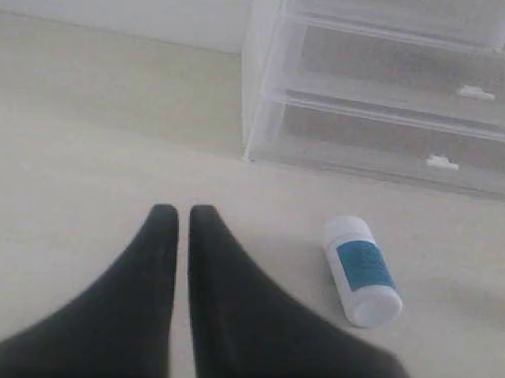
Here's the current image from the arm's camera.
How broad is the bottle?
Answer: about 3.7 centimeters
